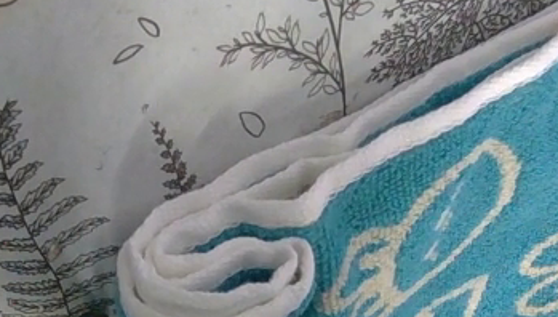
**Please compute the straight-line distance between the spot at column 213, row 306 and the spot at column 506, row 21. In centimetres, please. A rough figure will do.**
around 10 centimeters

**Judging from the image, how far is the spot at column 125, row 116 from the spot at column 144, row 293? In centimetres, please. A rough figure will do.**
around 3 centimeters

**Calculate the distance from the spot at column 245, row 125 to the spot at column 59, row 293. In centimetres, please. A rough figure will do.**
around 5 centimeters

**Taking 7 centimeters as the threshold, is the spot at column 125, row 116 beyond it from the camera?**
yes

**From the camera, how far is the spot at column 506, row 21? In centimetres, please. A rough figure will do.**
around 17 centimeters

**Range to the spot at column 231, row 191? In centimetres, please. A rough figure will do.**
around 14 centimeters

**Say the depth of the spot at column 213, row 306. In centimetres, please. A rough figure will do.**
around 13 centimeters

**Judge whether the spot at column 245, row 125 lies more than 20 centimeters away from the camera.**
no

